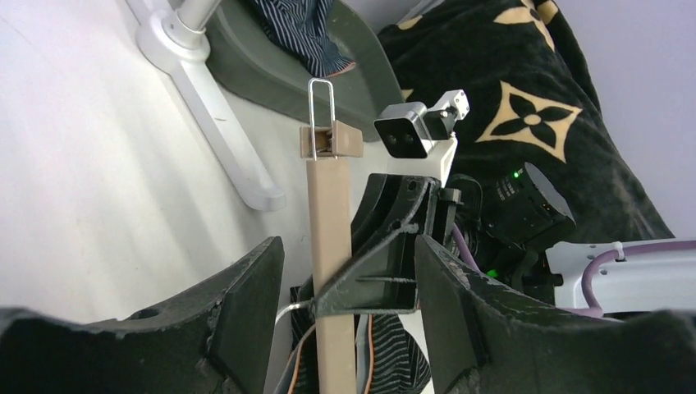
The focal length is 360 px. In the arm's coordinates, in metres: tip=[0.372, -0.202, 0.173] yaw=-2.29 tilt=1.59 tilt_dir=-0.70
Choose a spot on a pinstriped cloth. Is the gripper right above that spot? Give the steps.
Pinstriped cloth: pixel (293, 25)
Where the gripper would land: (180, 340)
Offset right in the picture ≈ 0.002 m
Offset up in the picture ≈ 0.412 m
Picture right, in the arm's axes = (cos(yaw), sin(yaw)) = (cos(-2.29), sin(-2.29)) = (-0.659, -0.752)
Picture up, in the arm's axes = (-sin(yaw), cos(yaw)) = (0.752, -0.659)
Move = offset right × picture right + offset up × picture up = 0.002 × (-0.659, -0.752) + 0.412 × (0.752, -0.659) = (0.309, -0.273) m
Goal = tip + move = (0.372, -0.202) + (0.309, -0.273) = (0.681, -0.475) m
Length of the move = √(0.309² + (-0.273)²) = 0.412 m
Lined up (within 0.02 m)? 0.412 ≥ 0.02, so no
